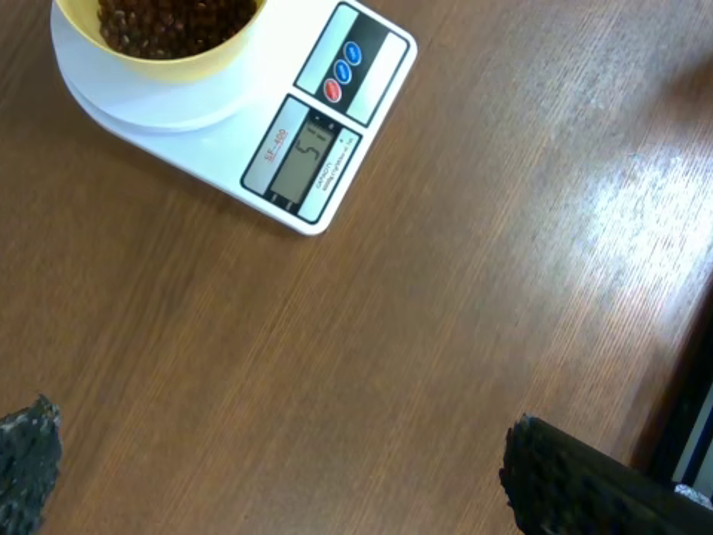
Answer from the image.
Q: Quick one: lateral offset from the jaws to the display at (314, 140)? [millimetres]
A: 15 millimetres right.
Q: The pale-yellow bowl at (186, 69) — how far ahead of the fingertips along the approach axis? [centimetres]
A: Around 20.5 centimetres forward.
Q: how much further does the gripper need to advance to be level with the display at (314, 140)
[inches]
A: Roughly 9.5 inches ahead of the tips.
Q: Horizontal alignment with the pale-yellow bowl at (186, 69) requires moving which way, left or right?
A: Looks like left.
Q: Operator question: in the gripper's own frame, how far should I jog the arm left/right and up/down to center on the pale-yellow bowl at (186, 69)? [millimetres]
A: You'd move 55 millimetres left and 55 millimetres up.
